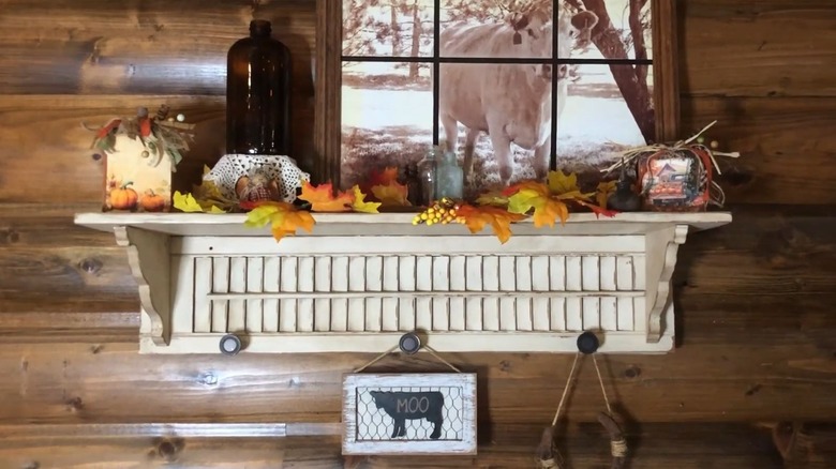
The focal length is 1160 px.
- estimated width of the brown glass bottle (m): 0.10
